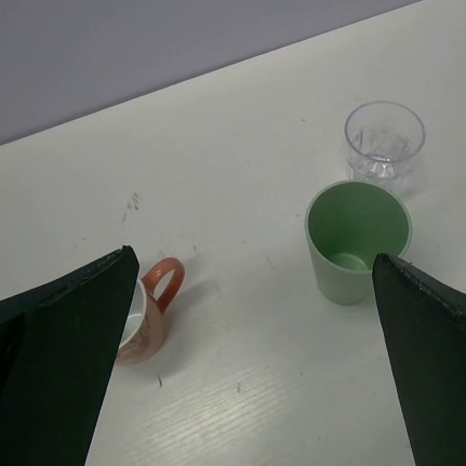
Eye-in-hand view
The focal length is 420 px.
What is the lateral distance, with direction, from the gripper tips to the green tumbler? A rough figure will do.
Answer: 9 centimetres to the right
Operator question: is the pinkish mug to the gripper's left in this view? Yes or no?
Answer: Yes
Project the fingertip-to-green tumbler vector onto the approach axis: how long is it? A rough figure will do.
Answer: 18 centimetres
